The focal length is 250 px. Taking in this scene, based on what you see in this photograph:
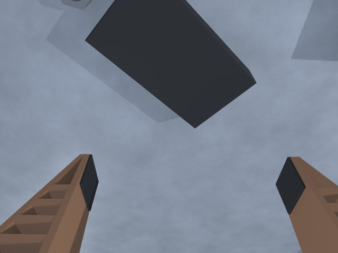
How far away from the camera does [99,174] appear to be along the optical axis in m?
0.324

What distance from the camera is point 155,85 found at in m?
0.212

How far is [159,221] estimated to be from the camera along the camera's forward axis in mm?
396

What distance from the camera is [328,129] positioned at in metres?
0.276

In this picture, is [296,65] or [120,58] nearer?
[120,58]

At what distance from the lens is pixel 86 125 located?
272 millimetres

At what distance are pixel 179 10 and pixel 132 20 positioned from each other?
34 mm

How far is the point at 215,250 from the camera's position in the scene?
1.511 feet

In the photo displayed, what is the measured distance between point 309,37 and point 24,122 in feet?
0.960

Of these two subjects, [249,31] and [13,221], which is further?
[249,31]

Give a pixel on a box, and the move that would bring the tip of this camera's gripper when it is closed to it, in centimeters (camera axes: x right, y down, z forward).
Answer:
(172, 56), offset (-0.6, -7.5, 8.5)

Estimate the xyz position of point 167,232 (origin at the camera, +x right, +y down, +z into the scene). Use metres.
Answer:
(-0.003, 0.180, 0.419)

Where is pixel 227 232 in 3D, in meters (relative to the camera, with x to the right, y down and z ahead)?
(0.097, 0.177, 0.417)

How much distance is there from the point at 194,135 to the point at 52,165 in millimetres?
186

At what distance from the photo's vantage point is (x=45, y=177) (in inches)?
12.91

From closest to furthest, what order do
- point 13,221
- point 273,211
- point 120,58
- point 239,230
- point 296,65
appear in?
point 13,221 → point 120,58 → point 296,65 → point 273,211 → point 239,230

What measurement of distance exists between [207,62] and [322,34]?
0.336 feet

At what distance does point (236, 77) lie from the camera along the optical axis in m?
0.207
